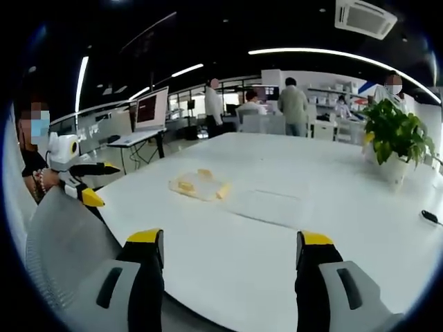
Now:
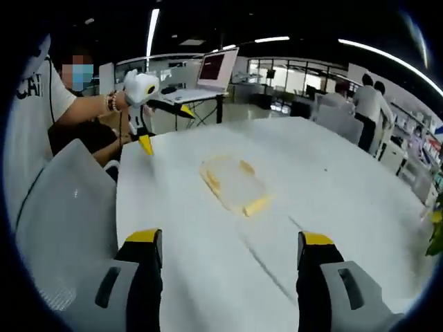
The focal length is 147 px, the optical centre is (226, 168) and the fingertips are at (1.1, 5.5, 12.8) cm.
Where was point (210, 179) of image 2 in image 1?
[182, 187]
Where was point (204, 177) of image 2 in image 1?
[176, 189]
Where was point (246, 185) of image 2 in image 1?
[210, 184]
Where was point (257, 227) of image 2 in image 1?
[232, 201]
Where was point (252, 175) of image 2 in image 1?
[210, 178]
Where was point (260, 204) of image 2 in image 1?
[226, 189]
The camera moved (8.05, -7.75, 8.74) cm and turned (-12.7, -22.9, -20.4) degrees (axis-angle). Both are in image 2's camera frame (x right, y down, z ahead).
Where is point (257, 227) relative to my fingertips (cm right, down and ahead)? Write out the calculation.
Match in image 1: (232, 201)
Lens distortion: too large to triangulate
Depth by eye ≈ 24.8 cm
Right of the camera ≈ 5.6 cm
Down from the camera ≈ 10.9 cm
From the fingertips = (right, down, depth) - fingertips = (5.6, 10.9, 24.8) - (1.1, 5.5, 12.8) = (4.5, 5.4, 12.0) cm
Between the fingers? no
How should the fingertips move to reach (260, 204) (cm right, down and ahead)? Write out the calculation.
Match in image 1: (226, 189)
Lens distortion: small
Without the rotation = (226, 189) rotated by (12.7, 22.9, 20.4) degrees = (285, 166)
Disparity in y = 166 - 204 = -38 px
Pixels from centre = 166 - 168 = -2 px
Depth = (focal length * move down - pixels from centre * move ahead) / disparity = (147 * (-7.75) - (-2) * 8.74) / (-38) = (-1139.25 - (-17.48)) / (-38) = -1121.77 / (-38) = 29.5 cm
Right of the camera ≈ 7.0 cm
Down from the camera ≈ 7.7 cm
From the fingertips = (right, down, depth) - fingertips = (7.0, 7.7, 29.5) - (1.1, 5.5, 12.8) = (5.9, 2.2, 16.7) cm
Between the fingers? no
